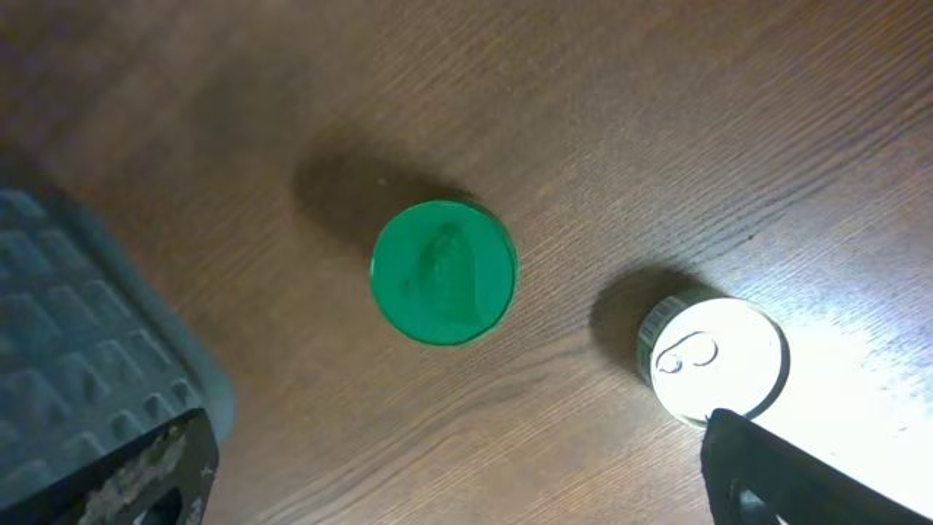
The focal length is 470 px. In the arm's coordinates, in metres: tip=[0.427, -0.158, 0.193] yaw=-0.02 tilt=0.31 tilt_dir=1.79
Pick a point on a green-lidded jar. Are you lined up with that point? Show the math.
Green-lidded jar: pixel (442, 273)
Going straight down, the gripper lands at: (483, 305)
Error right in the picture ≈ -0.018 m
Error up in the picture ≈ 0.015 m
Picture right, in the arm's axes = (cos(yaw), sin(yaw)) = (cos(-0.02), sin(-0.02)) = (1.000, -0.020)
Picture up, in the arm's axes = (-sin(yaw), cos(yaw)) = (0.020, 1.000)
Move = error right · picture right + error up · picture up = -0.018 · (1.000, -0.020) + 0.015 · (0.020, 1.000) = (-0.018, 0.015) m
New position = tip + move = (0.427, -0.158) + (-0.018, 0.015) = (0.409, -0.143) m
Distance to move = √((-0.018)² + 0.015²) = 0.023 m
Lined up (within 0.02 m)? 0.023 ≥ 0.02, so no
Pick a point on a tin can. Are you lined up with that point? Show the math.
Tin can: pixel (713, 358)
Going straight down, the gripper lands at: (483, 305)
Error right in the picture ≈ 0.125 m
Error up in the picture ≈ -0.039 m
Picture right, in the arm's axes = (cos(yaw), sin(yaw)) = (cos(-0.02), sin(-0.02)) = (1.000, -0.020)
Picture up, in the arm's axes = (-sin(yaw), cos(yaw)) = (0.020, 1.000)
Move = error right · picture right + error up · picture up = 0.125 · (1.000, -0.020) + (-0.039) · (0.020, 1.000) = (0.124, -0.042) m
New position = tip + move = (0.427, -0.158) + (0.124, -0.042) = (0.551, -0.200) m
Distance to move = √(0.124² + (-0.042)²) = 0.131 m
Lined up (within 0.02 m)? 0.131 ≥ 0.02, so no
